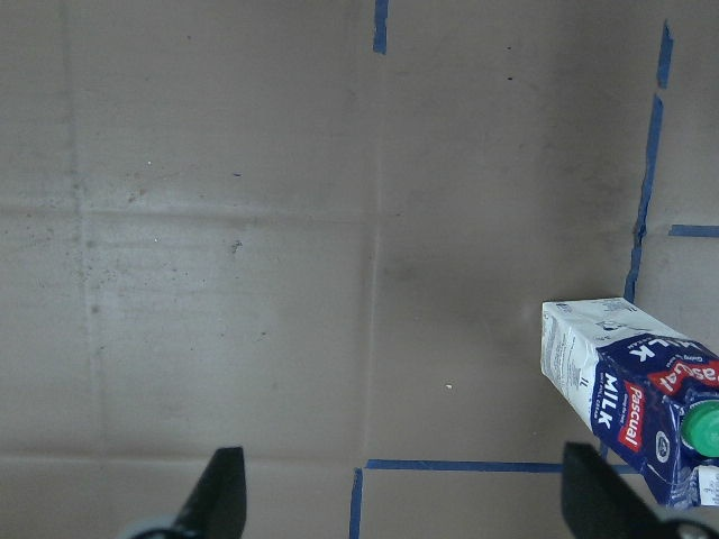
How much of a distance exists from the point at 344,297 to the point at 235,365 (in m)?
0.118

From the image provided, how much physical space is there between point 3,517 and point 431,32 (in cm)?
59.9

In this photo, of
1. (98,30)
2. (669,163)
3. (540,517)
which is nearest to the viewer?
(98,30)

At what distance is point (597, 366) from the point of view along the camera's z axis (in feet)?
1.209

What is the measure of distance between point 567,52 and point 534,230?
147 millimetres

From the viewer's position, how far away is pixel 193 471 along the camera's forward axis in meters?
0.498

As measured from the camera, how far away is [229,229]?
448 mm

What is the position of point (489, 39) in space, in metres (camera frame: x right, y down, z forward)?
(0.103, -0.186, 0.419)

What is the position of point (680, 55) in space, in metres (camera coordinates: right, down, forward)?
(0.262, -0.177, 0.425)

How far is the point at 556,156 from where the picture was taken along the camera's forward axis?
1.448 feet

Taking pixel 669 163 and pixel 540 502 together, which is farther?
pixel 540 502

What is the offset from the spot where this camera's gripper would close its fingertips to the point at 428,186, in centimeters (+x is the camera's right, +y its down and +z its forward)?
(4.5, -13.0, 28.4)

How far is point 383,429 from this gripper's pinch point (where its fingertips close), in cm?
34.6

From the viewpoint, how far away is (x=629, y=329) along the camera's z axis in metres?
0.383

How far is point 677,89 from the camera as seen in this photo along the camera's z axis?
16.97 inches

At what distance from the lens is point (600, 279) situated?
1.531 feet

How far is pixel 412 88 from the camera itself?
426 millimetres

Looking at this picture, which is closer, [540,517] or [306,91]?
[306,91]

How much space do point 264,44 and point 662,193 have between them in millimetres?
358

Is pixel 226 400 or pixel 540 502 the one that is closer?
pixel 226 400

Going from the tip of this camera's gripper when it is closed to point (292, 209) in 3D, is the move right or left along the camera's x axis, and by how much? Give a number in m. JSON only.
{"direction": "left", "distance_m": 0.070}

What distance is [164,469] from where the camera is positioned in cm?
49.7

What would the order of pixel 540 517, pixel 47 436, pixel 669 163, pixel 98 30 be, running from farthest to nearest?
1. pixel 540 517
2. pixel 47 436
3. pixel 669 163
4. pixel 98 30

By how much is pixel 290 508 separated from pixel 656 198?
0.444m

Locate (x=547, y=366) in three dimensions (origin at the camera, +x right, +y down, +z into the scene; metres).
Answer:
(0.165, 0.084, 0.460)

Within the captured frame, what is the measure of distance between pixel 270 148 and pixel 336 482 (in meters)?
0.319

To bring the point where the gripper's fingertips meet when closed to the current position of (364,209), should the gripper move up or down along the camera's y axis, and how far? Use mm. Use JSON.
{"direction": "up", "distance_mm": 111}
